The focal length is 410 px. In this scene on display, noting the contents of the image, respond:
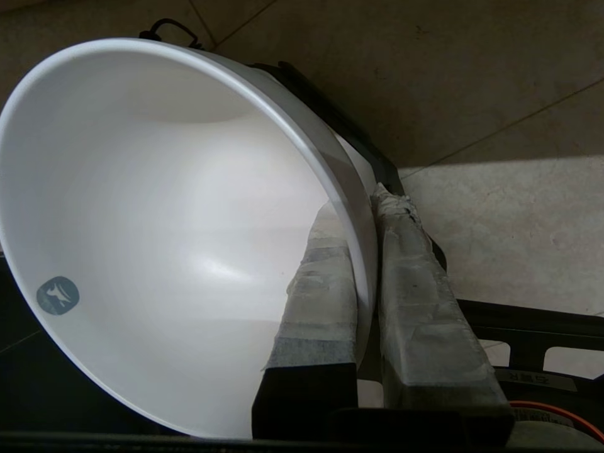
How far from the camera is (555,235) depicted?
58.9 centimetres

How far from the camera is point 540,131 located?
55.1 centimetres

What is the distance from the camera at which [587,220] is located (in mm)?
567

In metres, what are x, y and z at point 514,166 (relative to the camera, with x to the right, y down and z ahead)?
(0.317, -0.090, 0.578)

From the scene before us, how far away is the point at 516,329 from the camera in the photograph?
0.202 meters

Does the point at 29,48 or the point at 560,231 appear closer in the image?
the point at 560,231

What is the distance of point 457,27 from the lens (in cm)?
54.6

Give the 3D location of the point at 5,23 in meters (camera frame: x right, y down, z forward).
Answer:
(-0.546, -0.375, 0.782)

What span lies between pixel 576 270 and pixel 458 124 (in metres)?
0.294

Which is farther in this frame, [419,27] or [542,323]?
[419,27]

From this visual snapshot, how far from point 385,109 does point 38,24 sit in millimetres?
647

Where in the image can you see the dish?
[165, 239]

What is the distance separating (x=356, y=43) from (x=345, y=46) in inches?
0.70

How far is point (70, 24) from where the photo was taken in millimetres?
737

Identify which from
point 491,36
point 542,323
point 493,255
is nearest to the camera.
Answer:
point 542,323

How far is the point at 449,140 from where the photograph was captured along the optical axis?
59.8 centimetres

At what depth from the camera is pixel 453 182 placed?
2.025 ft

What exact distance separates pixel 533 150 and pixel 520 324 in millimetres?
453
